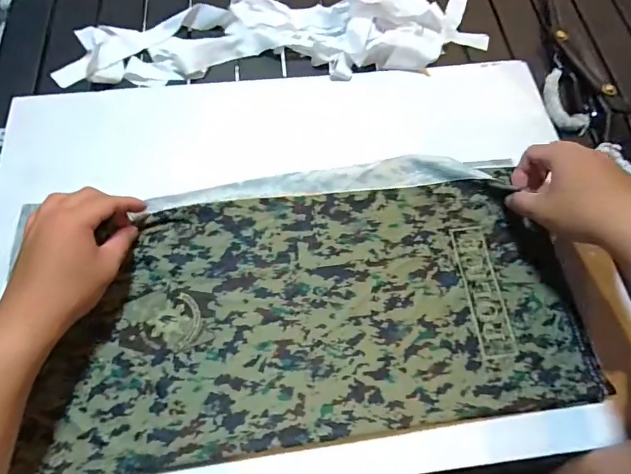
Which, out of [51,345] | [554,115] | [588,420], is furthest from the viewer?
[554,115]

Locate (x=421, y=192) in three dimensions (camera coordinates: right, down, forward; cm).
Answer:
(11.3, -4.7, 46.6)

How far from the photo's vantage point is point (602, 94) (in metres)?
0.526

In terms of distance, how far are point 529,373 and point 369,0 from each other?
444 millimetres

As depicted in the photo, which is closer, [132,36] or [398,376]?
[398,376]

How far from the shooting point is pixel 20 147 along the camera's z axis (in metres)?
0.467

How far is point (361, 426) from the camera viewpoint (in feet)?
1.185

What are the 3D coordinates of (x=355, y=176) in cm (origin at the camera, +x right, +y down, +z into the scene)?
(4.3, -6.6, 46.5)

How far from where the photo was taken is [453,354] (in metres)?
0.401

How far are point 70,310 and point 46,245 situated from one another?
2.12 inches

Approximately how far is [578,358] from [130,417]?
398 mm

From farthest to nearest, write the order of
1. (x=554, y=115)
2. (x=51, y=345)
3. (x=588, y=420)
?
(x=554, y=115)
(x=588, y=420)
(x=51, y=345)

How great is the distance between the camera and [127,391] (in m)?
0.374

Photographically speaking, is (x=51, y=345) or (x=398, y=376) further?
(x=398, y=376)

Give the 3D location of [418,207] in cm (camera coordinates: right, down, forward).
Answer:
(10.7, -3.1, 45.8)

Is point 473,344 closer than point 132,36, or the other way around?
point 473,344

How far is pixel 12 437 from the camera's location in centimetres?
30.6

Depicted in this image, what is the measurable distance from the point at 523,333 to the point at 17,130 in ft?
1.855

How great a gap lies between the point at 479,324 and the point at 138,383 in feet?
1.020

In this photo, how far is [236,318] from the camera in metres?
0.402

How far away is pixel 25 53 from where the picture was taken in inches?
20.24

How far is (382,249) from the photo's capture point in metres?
0.438

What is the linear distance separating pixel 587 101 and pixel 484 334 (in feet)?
1.083
